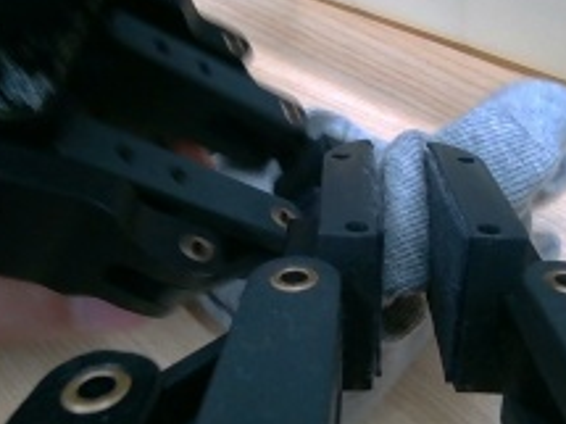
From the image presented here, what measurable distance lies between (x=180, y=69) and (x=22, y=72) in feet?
0.122

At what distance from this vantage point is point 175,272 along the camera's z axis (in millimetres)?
104

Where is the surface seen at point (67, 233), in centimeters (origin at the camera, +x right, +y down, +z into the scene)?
(-3.5, 0.3, 9.8)

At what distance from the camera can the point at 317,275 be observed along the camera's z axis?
6.9cm

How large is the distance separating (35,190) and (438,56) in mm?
174

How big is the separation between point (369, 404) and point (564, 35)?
0.132m

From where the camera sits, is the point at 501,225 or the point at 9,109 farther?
the point at 9,109

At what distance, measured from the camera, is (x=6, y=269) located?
0.324 ft

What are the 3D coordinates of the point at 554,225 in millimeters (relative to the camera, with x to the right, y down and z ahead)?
(80, 4, 160)

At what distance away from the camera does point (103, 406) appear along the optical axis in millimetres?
58

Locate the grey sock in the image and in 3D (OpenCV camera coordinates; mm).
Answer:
(506, 138), at (38, -12, 93)

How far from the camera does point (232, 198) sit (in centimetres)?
11.0

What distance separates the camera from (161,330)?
0.169 metres

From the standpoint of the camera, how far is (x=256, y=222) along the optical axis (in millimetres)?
111

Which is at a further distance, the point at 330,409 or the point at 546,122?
the point at 546,122

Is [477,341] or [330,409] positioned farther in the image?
[477,341]

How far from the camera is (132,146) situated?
10.9cm

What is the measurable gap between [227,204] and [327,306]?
0.173ft
